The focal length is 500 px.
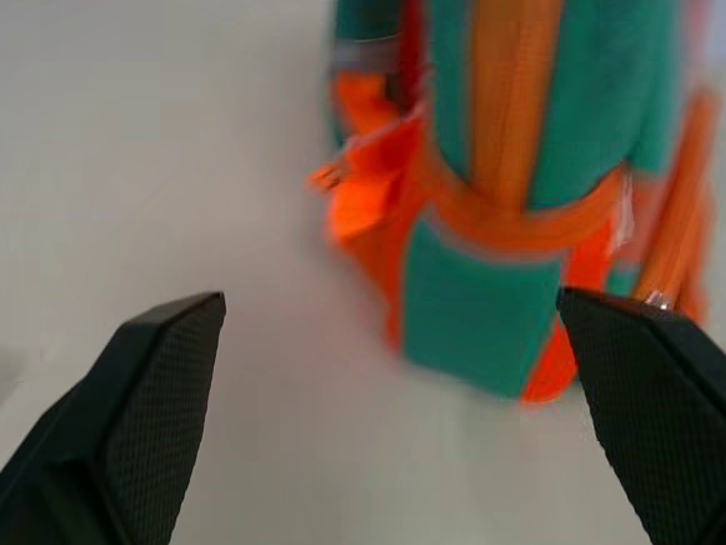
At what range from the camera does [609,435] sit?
8.4 cm

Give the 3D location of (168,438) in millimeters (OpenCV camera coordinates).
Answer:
(-29, 25, 72)

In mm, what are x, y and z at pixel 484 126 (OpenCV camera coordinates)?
(29, -35, 120)

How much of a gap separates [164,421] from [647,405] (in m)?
0.072

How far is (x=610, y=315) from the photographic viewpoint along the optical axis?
0.278 feet

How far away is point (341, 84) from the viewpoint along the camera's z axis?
23.0 centimetres

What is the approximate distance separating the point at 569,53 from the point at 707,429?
0.267 ft

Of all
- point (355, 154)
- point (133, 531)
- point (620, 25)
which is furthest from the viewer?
point (355, 154)

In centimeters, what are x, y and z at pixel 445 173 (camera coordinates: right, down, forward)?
(2.2, -2.7, 13.5)

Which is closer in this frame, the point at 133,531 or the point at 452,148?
the point at 133,531

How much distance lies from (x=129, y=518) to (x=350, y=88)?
8.10 inches

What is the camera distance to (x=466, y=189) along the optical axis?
5.19 inches

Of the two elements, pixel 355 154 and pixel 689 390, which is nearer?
pixel 689 390

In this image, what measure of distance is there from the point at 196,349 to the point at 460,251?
8.4cm

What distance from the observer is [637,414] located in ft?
0.249

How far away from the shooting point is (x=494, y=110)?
11.7 centimetres

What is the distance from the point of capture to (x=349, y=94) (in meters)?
0.229

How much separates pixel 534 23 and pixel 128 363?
0.102 meters

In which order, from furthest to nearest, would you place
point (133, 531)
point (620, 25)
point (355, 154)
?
1. point (355, 154)
2. point (620, 25)
3. point (133, 531)

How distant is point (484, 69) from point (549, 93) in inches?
0.62

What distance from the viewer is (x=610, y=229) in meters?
0.137

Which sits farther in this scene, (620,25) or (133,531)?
(620,25)

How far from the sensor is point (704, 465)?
0.063m
